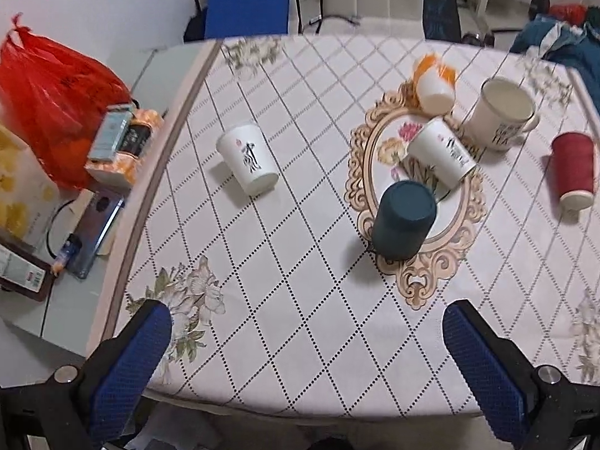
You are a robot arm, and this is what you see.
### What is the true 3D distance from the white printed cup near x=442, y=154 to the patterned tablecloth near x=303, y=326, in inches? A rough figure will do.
11 in

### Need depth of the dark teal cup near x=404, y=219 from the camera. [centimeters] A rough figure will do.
34 cm

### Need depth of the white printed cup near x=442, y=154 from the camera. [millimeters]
434 mm

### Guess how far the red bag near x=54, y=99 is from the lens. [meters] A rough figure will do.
0.45 m

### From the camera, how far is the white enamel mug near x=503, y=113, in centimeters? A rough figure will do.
42 cm

